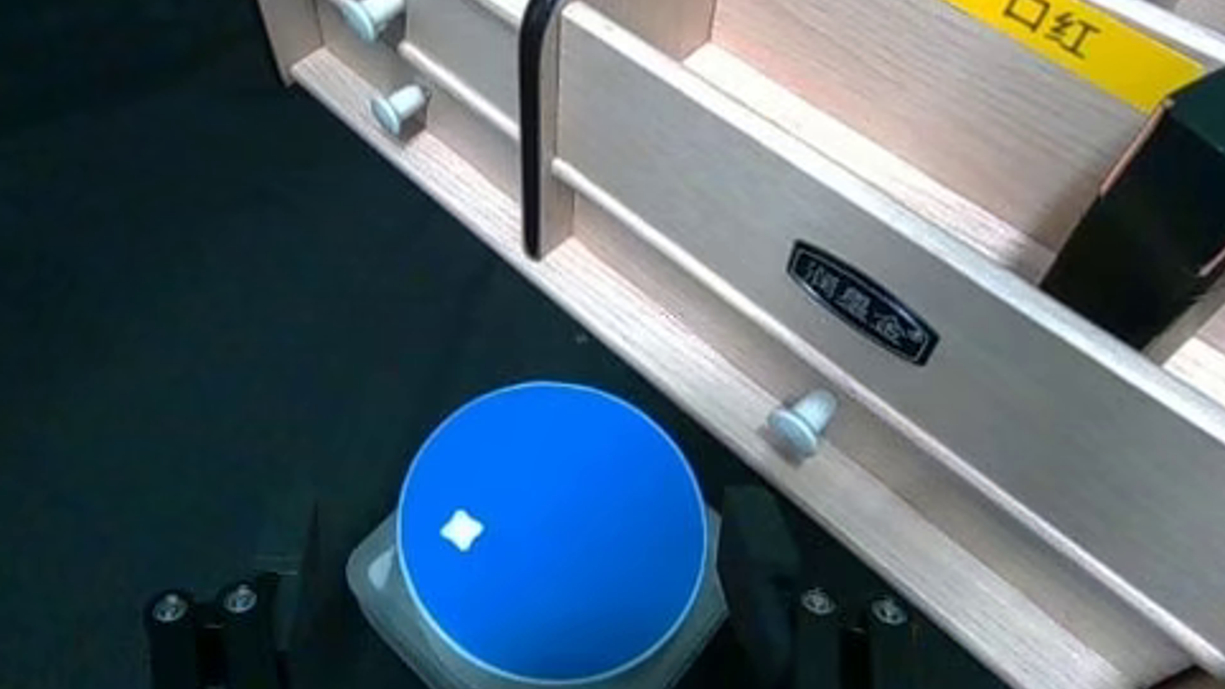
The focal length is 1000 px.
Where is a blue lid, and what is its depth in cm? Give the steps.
Location: (550, 519)
Edge pixels: (400, 516), (708, 550)
Apparent span = √((708 - 400)² + (550 - 516)²) = 310 px
Physical span ≈ 5.3 cm
Depth = focal length × physical span / apparent span = 1000 × 5.3 / 310 = 17.1 cm
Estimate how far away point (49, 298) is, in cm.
27.5
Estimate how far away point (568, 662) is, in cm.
15.8
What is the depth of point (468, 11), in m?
0.23
